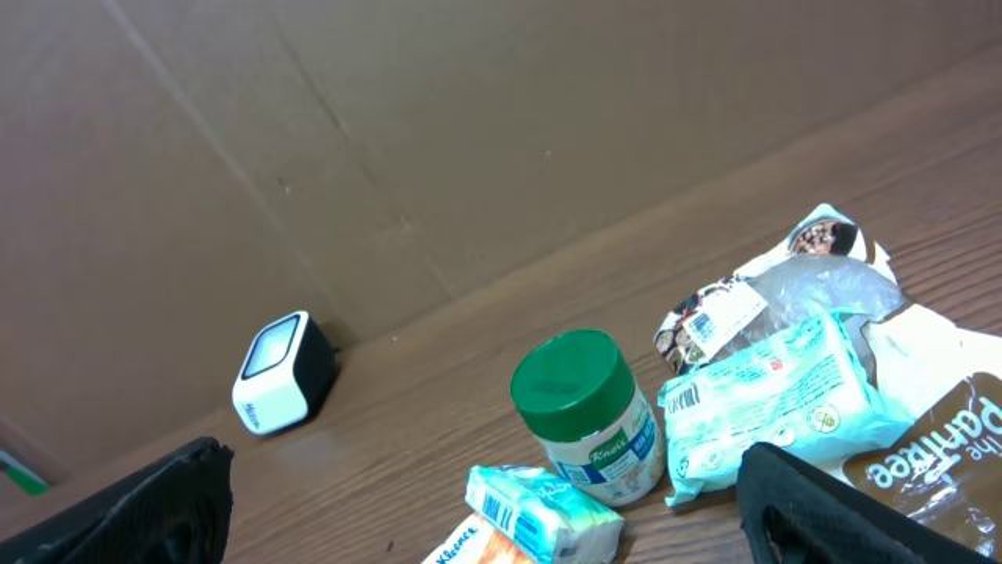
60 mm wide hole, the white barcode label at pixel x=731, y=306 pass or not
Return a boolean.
True

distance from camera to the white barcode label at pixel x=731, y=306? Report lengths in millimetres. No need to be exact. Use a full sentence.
From the viewpoint of this photo, the white barcode label at pixel x=731, y=306 is 326 mm away.

